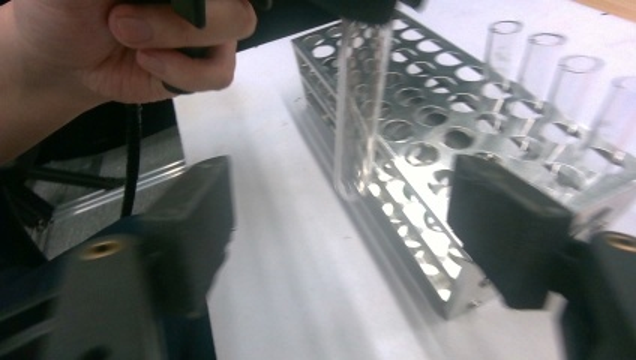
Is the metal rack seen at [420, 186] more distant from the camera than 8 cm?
yes

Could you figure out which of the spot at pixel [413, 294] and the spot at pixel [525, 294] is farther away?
the spot at pixel [413, 294]

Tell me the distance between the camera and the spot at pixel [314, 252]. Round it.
23 cm

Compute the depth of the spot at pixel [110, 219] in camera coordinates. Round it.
117 cm

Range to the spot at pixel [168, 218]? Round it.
7 cm

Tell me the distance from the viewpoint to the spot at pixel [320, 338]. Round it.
19 cm

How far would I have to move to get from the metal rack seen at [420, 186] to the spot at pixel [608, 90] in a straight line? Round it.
26 cm

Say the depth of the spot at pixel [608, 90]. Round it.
29 cm

